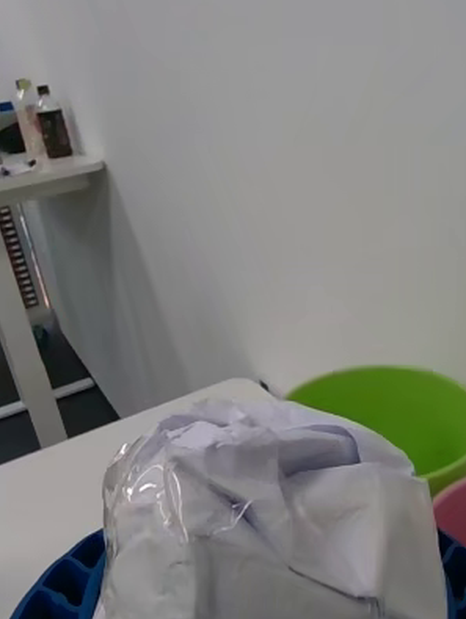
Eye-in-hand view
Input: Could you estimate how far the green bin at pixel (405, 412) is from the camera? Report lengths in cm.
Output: 53.1
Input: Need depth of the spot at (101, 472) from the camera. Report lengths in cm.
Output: 83.5
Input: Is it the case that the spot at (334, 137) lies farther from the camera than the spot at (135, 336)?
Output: no
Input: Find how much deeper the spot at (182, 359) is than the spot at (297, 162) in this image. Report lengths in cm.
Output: 66.4
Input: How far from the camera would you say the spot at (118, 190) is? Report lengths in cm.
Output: 146.6
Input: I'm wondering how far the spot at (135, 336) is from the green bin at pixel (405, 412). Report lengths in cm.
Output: 129.7
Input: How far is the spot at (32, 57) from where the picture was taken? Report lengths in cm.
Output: 185.1
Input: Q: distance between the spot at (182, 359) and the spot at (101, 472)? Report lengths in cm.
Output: 56.7
